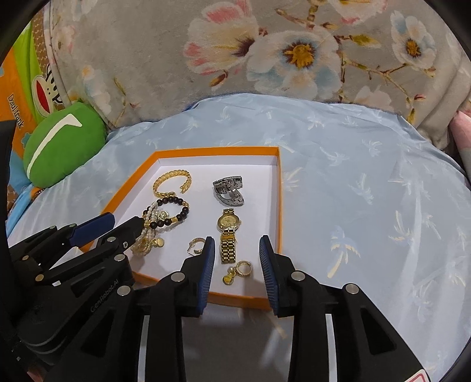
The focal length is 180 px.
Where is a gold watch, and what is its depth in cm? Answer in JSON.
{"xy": [228, 235], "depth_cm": 17.4}
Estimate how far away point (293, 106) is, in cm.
33.6
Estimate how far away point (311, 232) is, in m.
0.172
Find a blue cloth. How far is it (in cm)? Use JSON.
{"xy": [367, 191], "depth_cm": 19.8}
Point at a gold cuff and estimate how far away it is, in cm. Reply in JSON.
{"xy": [172, 184], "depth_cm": 25.8}
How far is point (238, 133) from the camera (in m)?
0.320
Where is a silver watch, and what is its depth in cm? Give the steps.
Pixel: (230, 191)
Edge pixels: (213, 193), (239, 191)
Span in the image = √((239 - 213)² + (193 - 191)²) = 26 px
Real span ≈ 3.2 cm
Depth = focal length · real span / span in the image = 180 · 3.2 / 26 = 22.2 cm
